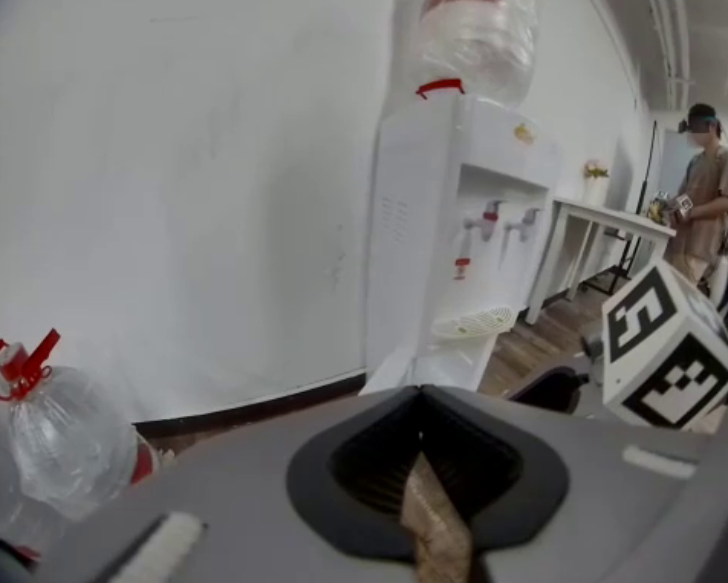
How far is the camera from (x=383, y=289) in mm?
531

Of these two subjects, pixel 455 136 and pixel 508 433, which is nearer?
pixel 508 433

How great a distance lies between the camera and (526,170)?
0.958 feet

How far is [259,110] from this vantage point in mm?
365

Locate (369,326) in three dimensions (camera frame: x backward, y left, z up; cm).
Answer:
(-67.1, -1.4, -10.3)

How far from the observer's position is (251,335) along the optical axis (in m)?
0.574

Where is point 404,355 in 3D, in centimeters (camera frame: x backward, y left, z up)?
(-42.4, -7.4, -12.3)

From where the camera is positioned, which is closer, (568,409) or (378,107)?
(568,409)

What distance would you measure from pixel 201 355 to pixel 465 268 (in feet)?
2.149

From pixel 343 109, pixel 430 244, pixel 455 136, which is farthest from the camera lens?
pixel 343 109

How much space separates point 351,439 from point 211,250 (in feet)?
1.705

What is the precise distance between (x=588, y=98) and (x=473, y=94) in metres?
1.267

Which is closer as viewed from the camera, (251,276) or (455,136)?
(455,136)

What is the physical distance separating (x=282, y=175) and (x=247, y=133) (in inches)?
4.23

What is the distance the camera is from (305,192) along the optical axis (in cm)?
47.4

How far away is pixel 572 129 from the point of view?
0.685m

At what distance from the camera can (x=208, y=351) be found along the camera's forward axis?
54.6 cm

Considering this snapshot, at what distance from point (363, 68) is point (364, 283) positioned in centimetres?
52.7

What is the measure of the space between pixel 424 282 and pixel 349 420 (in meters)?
0.298

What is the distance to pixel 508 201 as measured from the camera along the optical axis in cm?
34.6

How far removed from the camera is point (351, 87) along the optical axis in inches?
15.51

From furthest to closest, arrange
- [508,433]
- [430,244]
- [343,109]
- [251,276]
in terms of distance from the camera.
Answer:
1. [251,276]
2. [343,109]
3. [430,244]
4. [508,433]

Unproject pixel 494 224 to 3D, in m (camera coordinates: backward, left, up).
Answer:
(-0.308, -0.200, 0.104)
